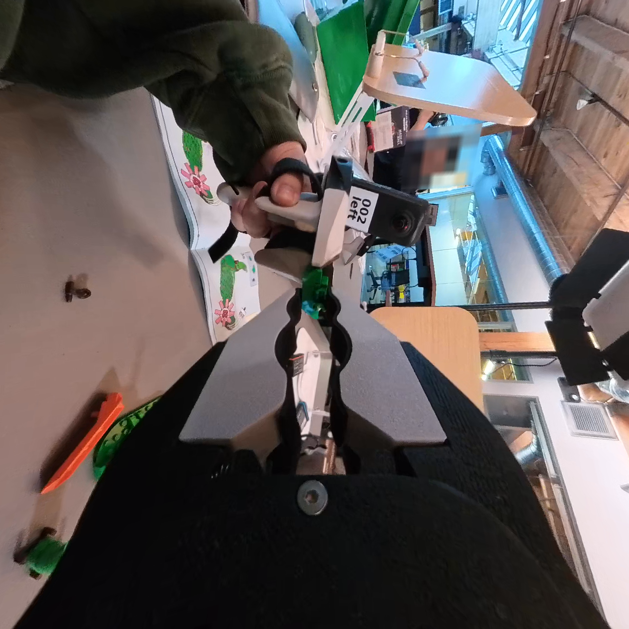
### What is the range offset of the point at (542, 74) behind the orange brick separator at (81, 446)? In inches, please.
164 inches.

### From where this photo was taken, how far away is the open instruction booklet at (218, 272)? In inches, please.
14 inches.

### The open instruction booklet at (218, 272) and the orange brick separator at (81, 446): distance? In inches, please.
9 inches.

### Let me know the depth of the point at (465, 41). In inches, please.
190 inches.

